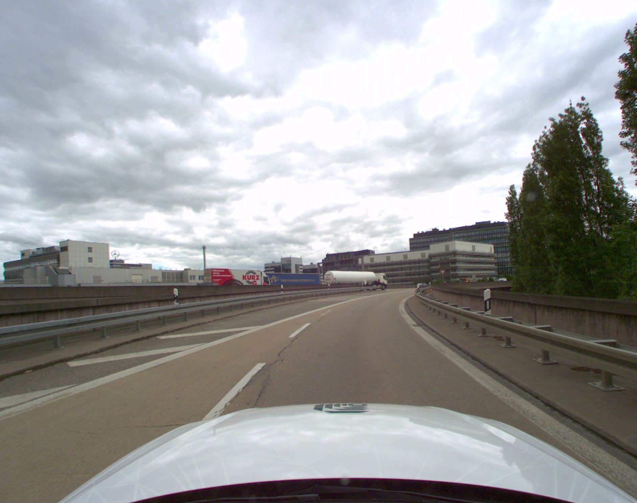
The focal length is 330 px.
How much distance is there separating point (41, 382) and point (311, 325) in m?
7.53

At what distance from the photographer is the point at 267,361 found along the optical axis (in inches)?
248

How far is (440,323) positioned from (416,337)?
8.12 feet

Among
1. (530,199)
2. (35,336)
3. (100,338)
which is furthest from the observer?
(530,199)

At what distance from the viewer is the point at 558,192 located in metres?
20.0

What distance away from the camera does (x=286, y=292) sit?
89.7ft

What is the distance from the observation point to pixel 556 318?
646cm

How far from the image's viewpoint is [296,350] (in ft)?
23.9

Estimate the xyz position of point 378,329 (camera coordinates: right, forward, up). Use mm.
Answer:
(1919, 10236, -2477)

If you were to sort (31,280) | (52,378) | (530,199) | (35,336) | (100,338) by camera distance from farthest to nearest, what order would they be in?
(31,280), (530,199), (100,338), (35,336), (52,378)

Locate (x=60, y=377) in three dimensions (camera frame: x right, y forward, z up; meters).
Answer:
(-4.18, 5.43, -2.03)

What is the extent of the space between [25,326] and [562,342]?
913 centimetres

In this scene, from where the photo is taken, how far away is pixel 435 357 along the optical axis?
6.26 metres

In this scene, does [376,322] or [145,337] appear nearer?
[145,337]

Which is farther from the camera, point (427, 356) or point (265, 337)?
point (265, 337)

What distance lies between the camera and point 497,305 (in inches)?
368

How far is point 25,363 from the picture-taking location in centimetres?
610

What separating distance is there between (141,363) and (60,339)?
272 centimetres

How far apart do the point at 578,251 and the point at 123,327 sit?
943 inches

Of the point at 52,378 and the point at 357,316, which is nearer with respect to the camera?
the point at 52,378

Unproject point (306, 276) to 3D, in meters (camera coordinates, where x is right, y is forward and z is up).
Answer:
(-2.28, 67.55, -5.27)

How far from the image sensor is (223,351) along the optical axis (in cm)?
721

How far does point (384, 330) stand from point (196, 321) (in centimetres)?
697
